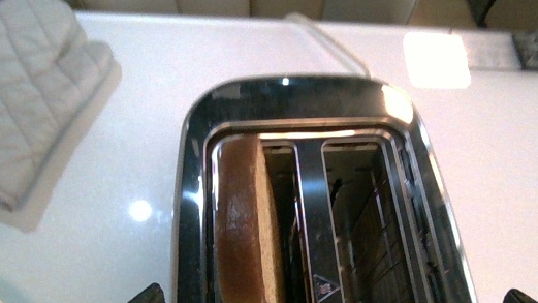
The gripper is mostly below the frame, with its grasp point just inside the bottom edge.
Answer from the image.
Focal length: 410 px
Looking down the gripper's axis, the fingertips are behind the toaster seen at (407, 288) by 10 cm.
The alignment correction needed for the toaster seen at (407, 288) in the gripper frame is 5 cm to the right and 8 cm down.
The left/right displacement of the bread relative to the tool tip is 3 cm to the left.
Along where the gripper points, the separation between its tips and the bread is 6 cm.
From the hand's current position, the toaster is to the right.
